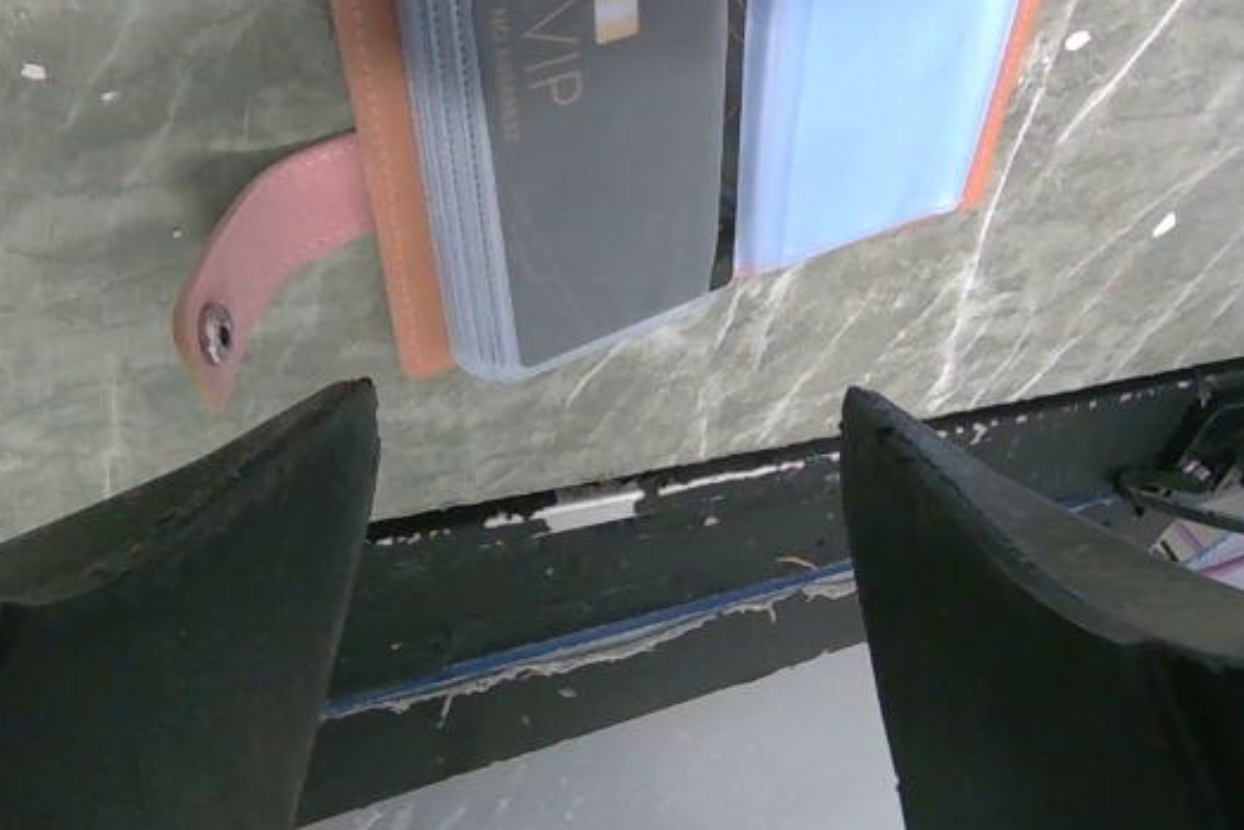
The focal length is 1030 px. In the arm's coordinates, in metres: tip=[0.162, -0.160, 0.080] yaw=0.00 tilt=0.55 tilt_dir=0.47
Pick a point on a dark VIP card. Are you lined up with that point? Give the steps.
Dark VIP card: pixel (602, 39)
Where the gripper would land: (467, 214)
Error right in the image ≈ 0.027 m
Error up in the image ≈ 0.030 m
Image right, in the arm's axes = (cos(yaw), sin(yaw)) = (cos(0.00), sin(0.00)) = (1.000, 0.000)
Image up, in the arm's axes = (-sin(yaw), cos(yaw)) = (0.000, 1.000)
Move = error right · image right + error up · image up = 0.027 · (1.000, 0.000) + 0.030 · (0.000, 1.000) = (0.027, 0.030) m
Target = tip + move = (0.162, -0.160) + (0.027, 0.030) = (0.189, -0.130) m
Distance to move = √(0.027² + 0.030²) = 0.040 m
Lined up (within 0.02 m)? 0.040 ≥ 0.02, so no
